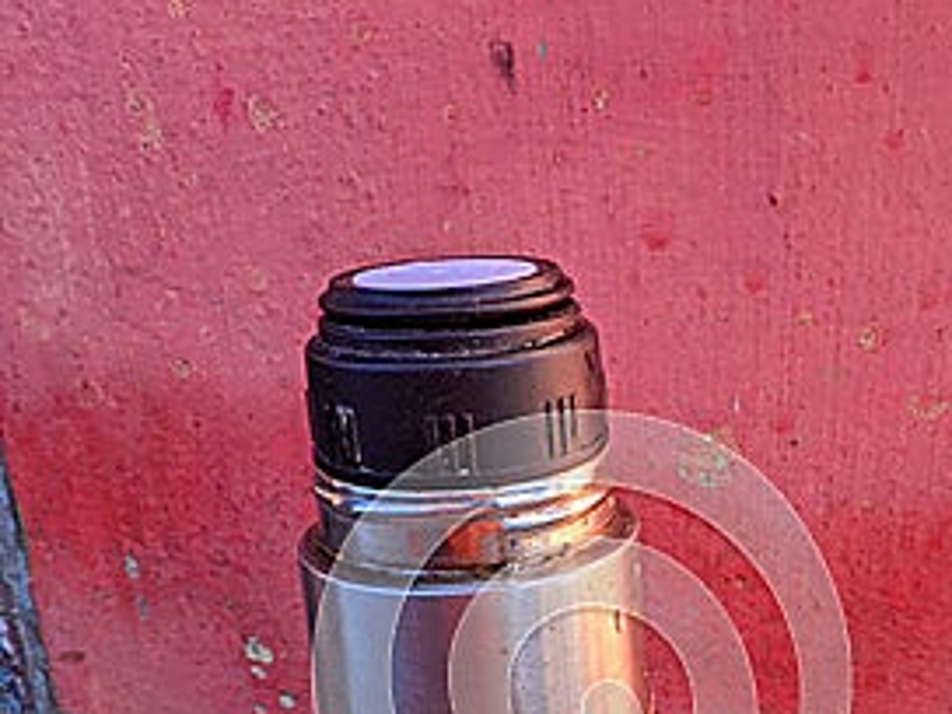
1. What's the distance to the white circular logo on cap at [442, 274] from the camera position?
Roughly 0.461 metres.
2. If I'm looking through this camera, how far away is the black bottle cap at [453, 372]?
Roughly 0.440 metres.
3. Would the spot at [306, 131] be more than 0.81 metres from the camera in this shot? True or false?
False.
4. How far is the spot at [820, 372] from me, looking through this camera?
Roughly 0.595 metres.
